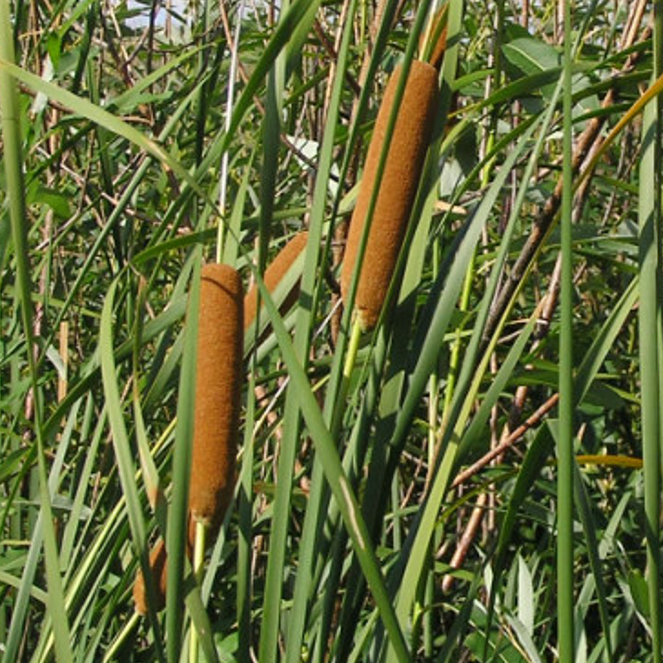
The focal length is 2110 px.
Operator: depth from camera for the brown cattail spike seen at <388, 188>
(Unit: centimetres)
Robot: 117.2 cm
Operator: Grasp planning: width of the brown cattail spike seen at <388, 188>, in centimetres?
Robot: 3.2 cm
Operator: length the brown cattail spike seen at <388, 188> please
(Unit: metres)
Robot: 0.150 m
